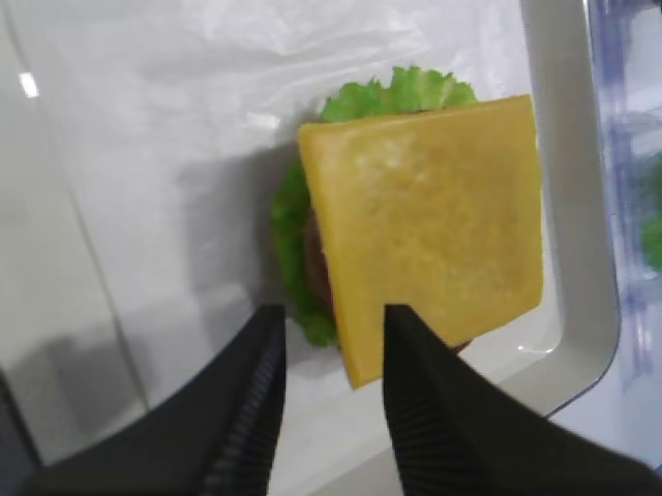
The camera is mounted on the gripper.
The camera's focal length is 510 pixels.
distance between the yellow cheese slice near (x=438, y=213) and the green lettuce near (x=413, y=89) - 4.8 cm
